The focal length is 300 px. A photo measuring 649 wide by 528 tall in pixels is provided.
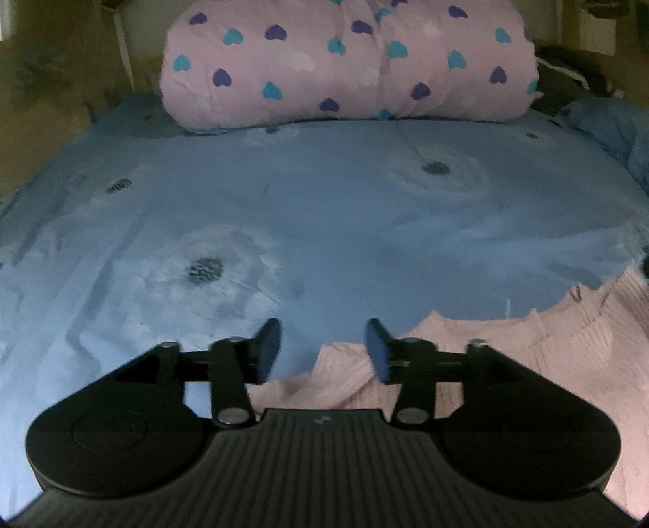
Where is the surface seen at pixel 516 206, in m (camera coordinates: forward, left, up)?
(0.344, -0.256, 0.066)

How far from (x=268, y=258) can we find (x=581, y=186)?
517 mm

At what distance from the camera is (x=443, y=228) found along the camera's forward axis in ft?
1.046

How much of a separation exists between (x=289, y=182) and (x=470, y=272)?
275 millimetres

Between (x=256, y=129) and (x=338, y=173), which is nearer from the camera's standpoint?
(x=338, y=173)

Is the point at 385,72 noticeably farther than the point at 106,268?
Yes

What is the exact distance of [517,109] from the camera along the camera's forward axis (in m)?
0.539

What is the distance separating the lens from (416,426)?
0.191 feet

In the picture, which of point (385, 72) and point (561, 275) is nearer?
point (561, 275)

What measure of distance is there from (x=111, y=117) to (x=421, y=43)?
1.126 meters

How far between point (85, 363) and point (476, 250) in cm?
41.1

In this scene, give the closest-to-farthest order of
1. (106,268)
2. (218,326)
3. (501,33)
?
(218,326), (106,268), (501,33)

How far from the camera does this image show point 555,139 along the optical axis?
1.749 ft

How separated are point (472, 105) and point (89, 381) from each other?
770 millimetres

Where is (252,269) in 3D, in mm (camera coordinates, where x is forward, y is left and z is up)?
(294, 72, -14)

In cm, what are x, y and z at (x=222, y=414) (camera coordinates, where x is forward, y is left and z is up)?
(6.0, 2.4, -3.7)

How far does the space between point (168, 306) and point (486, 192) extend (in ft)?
1.370

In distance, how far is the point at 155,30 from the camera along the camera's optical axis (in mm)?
855

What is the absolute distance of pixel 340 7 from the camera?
465mm

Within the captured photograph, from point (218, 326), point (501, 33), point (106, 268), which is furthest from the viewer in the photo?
point (501, 33)

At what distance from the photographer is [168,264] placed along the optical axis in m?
0.310

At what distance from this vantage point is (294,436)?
5.4cm

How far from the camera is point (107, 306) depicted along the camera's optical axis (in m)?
0.267
